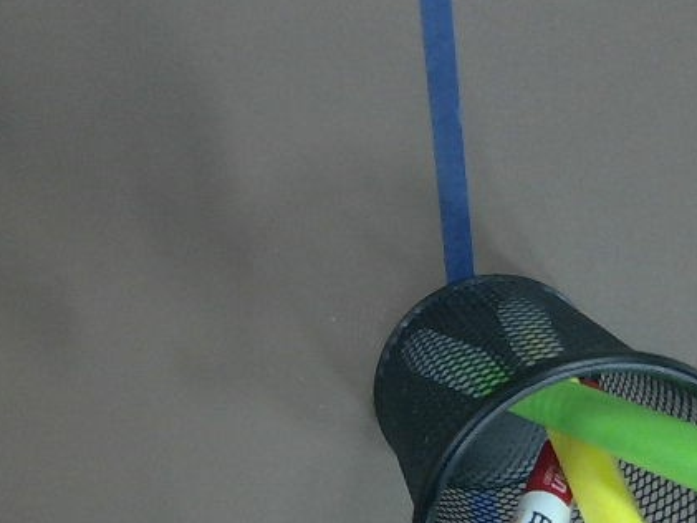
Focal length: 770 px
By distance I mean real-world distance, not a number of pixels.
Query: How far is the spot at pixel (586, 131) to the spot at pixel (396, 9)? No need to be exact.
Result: Roughly 74 mm.
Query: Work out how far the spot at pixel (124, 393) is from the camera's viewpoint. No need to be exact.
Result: Roughly 260 mm.
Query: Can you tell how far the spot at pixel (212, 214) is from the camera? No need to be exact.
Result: Roughly 250 mm.
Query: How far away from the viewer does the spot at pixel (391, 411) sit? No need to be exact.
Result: Roughly 237 mm.
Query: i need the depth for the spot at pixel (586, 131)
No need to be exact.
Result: Roughly 255 mm.
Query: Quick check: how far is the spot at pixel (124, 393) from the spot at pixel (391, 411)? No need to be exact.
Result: Roughly 91 mm.
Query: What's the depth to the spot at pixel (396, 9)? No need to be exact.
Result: Roughly 242 mm.
